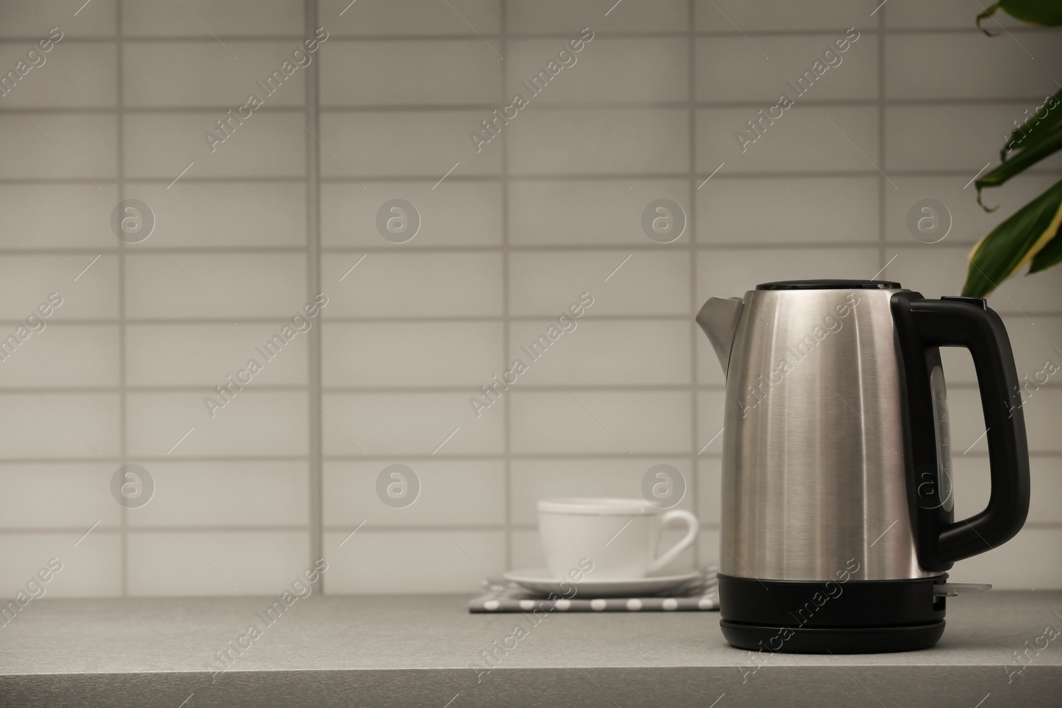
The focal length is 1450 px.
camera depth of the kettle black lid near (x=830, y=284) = 0.977 m.
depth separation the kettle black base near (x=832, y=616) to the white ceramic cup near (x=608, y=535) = 0.246 m.
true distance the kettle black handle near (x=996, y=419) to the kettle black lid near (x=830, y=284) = 0.139 m.
